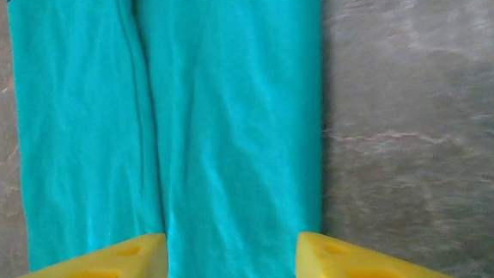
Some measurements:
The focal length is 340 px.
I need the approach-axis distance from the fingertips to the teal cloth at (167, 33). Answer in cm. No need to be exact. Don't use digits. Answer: nine centimetres
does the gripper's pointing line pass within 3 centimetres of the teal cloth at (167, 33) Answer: no
